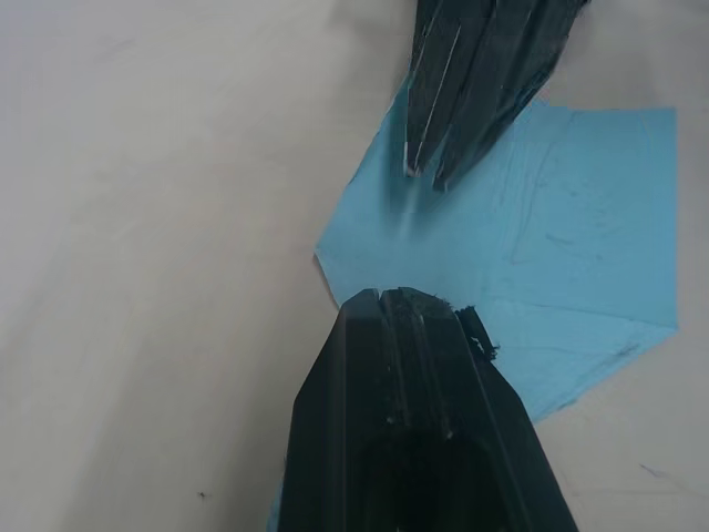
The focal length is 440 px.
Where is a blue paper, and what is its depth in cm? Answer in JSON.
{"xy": [552, 238], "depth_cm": 10.6}
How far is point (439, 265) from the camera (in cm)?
10.4
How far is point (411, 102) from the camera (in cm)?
10.0
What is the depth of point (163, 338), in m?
0.107
